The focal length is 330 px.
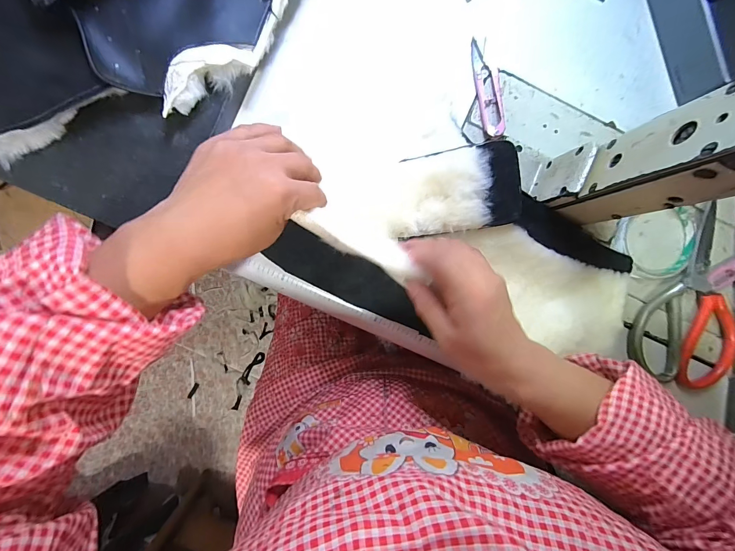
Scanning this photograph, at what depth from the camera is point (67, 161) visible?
269 mm

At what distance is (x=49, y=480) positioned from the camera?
176 mm

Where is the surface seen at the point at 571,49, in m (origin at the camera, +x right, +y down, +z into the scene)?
(0.206, -0.229, 0.331)

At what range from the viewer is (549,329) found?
0.987 ft

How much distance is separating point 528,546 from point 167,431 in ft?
3.871

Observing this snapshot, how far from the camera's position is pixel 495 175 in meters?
0.272

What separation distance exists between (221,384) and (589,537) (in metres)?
1.061

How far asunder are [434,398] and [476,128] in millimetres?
282

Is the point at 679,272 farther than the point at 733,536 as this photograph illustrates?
Yes

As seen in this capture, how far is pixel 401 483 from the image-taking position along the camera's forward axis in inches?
6.93

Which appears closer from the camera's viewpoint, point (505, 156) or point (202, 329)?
point (505, 156)

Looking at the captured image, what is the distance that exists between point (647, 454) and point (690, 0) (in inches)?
15.73

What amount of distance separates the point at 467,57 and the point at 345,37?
12.1 cm

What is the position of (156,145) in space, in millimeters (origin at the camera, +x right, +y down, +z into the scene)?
(-177, -109, 275)

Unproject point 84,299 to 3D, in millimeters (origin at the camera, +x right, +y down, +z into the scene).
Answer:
(-140, 12, 161)

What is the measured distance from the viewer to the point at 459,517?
154 millimetres

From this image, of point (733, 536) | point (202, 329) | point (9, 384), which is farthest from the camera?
point (202, 329)

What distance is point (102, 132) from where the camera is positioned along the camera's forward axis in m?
0.271

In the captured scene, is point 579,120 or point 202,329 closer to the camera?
point 579,120

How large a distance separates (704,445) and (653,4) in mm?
409

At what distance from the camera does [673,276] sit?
13.31 inches

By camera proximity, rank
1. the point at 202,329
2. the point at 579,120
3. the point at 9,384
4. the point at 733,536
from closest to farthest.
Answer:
the point at 9,384
the point at 733,536
the point at 579,120
the point at 202,329

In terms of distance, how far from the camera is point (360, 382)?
374 millimetres
